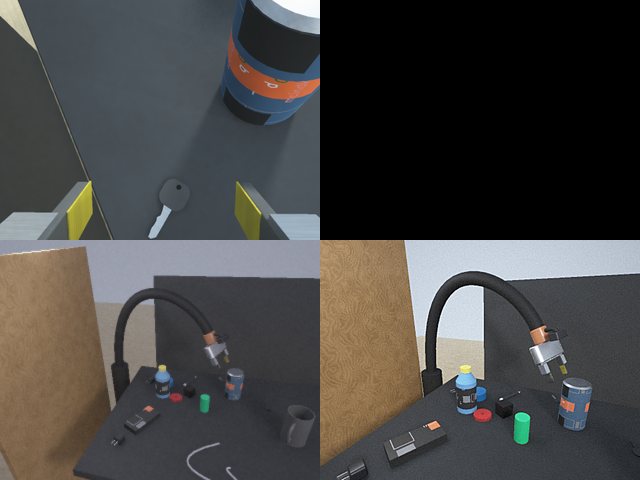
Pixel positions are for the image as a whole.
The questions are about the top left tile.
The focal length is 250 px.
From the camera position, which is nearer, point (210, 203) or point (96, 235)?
point (210, 203)

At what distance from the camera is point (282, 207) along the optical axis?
0.600ft

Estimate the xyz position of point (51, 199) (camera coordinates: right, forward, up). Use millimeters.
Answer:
(-334, 757, -244)

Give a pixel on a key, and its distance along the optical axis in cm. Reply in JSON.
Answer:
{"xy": [170, 202], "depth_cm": 19.3}

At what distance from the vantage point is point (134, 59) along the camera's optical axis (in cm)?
24.6

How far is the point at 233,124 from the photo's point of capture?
0.21 metres

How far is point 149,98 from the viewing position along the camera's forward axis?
22.9 cm

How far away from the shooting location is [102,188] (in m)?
0.21

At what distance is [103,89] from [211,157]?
120mm

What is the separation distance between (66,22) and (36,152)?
26.06 inches

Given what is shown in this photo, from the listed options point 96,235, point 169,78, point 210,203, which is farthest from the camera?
point 96,235

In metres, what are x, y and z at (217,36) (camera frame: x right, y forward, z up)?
(0.057, 0.241, 0.083)

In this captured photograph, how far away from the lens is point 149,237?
18.7 centimetres

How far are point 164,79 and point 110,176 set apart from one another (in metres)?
0.10

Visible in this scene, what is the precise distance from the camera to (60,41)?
267 mm

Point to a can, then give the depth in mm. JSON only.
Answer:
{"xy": [280, 48], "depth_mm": 112}

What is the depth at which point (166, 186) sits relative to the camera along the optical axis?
0.20 m

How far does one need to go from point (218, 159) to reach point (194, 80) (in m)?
0.08
